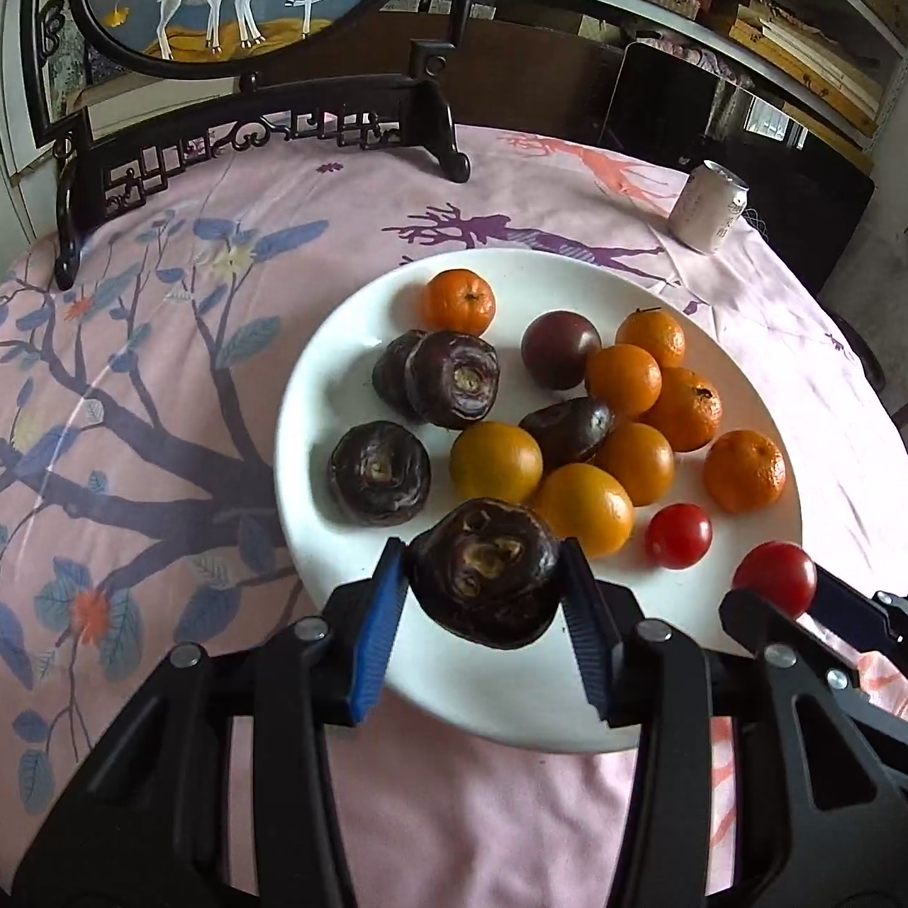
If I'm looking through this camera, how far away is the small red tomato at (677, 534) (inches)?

6.6 inches

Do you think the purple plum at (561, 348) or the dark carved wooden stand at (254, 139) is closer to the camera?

the purple plum

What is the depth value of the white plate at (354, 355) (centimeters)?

19.6 centimeters

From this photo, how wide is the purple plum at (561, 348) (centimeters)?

3.4 centimeters

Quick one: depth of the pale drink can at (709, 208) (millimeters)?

342 millimeters

